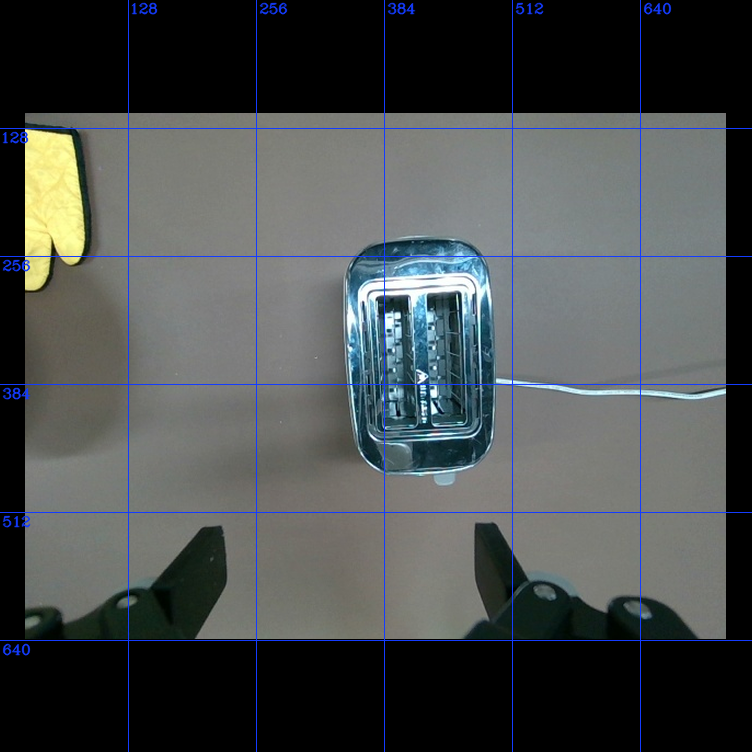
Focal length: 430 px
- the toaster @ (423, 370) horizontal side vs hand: Right
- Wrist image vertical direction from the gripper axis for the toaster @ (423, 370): Up
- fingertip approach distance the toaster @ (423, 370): 0.281 m
